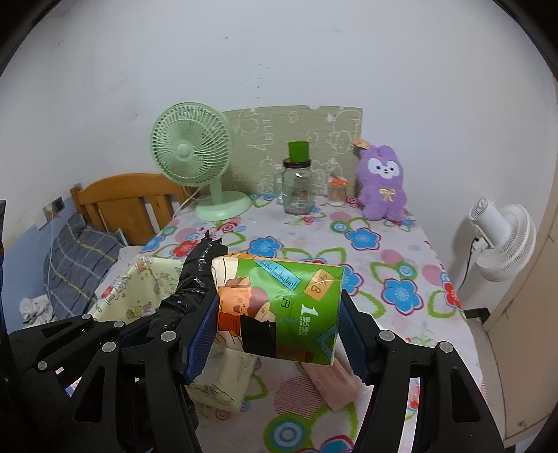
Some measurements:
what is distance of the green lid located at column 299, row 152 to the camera 486 millimetres
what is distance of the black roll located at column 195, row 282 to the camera 147 millimetres
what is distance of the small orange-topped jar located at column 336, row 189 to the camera 568 millimetres
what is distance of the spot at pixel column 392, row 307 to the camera 298 millimetres
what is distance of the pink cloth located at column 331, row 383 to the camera 199 millimetres
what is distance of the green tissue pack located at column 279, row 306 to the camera 100 millimetres
